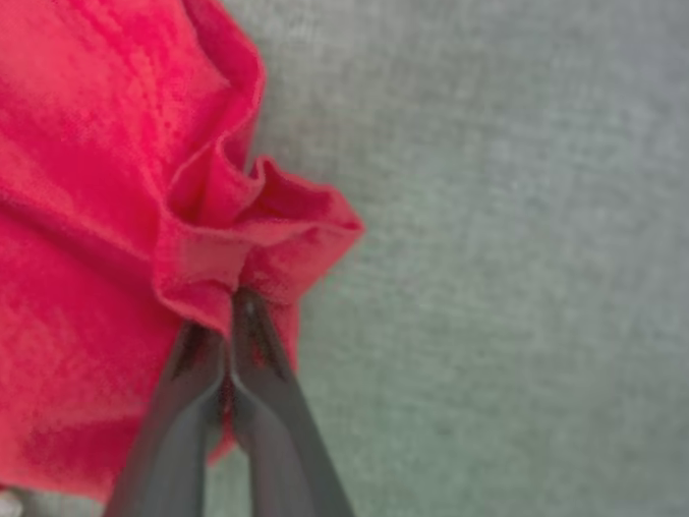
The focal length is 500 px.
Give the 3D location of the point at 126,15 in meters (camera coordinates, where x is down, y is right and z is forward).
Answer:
(-0.043, -0.038, 0.083)

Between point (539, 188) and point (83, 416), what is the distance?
0.10 metres

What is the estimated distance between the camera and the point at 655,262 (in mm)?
113

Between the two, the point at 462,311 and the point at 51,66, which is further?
the point at 462,311

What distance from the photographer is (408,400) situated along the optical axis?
4.23 inches

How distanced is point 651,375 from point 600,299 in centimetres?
2.0

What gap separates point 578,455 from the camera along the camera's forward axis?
11.7 cm

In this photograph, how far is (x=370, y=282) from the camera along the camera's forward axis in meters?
0.10

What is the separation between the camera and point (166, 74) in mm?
84

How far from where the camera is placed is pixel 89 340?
8.8 centimetres

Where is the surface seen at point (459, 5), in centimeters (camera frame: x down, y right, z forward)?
(-4.6, 2.0, 9.8)

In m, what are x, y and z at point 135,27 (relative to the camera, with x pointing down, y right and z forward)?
(-0.041, -0.036, 0.083)

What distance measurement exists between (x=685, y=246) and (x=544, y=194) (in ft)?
0.10

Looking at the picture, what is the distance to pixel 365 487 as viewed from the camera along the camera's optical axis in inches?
4.31

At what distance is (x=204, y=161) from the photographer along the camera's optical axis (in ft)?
0.28

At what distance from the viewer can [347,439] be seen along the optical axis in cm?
10.6

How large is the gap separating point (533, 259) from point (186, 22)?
7.9cm

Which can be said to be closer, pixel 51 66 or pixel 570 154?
pixel 51 66

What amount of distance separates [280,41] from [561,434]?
9.8 cm

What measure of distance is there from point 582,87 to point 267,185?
2.42 inches
